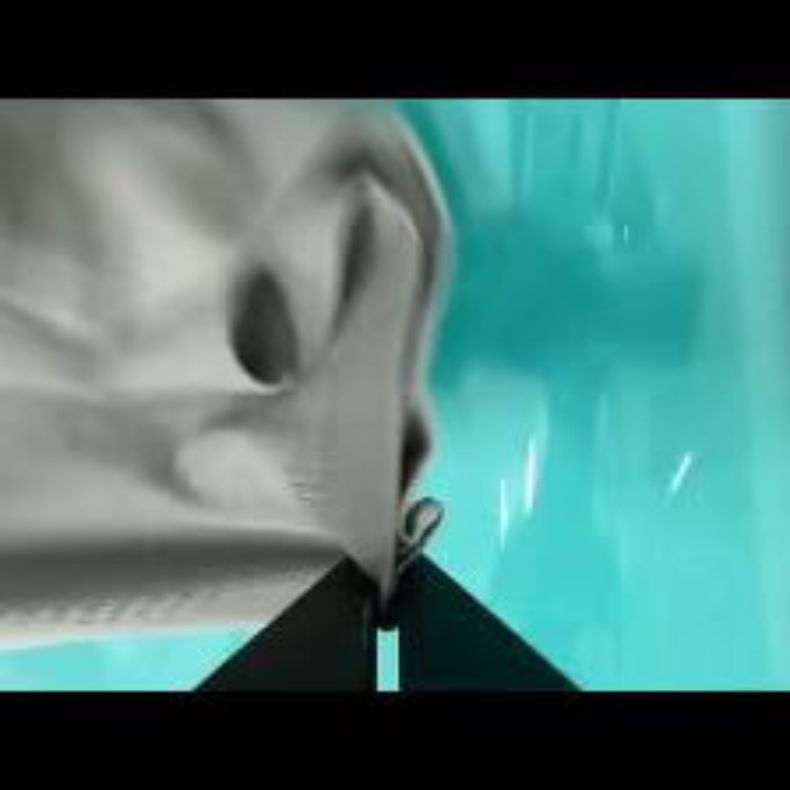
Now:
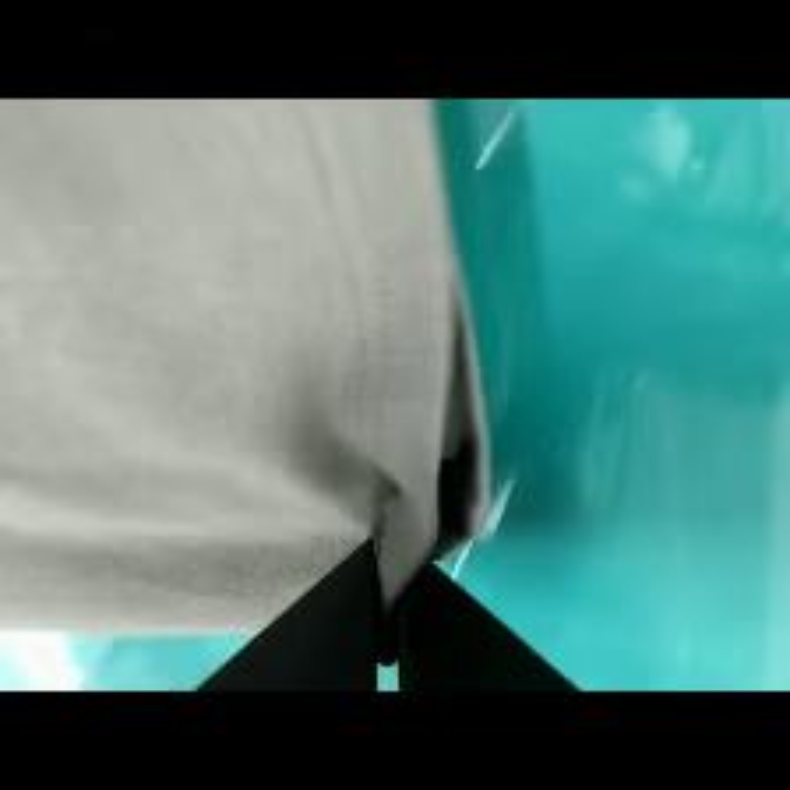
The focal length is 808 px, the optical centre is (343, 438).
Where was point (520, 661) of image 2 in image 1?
on the gripper
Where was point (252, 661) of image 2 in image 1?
on the gripper
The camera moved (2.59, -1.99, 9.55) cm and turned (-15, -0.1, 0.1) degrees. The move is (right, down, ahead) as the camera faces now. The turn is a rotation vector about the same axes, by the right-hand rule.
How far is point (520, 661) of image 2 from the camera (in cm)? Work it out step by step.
Match in image 1: it moves with the camera, so can't triangulate
Estimated depth ≈ 11.3 cm
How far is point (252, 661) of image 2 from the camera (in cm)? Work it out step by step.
Match in image 1: it moves with the camera, so can't triangulate
Estimated depth ≈ 11.2 cm
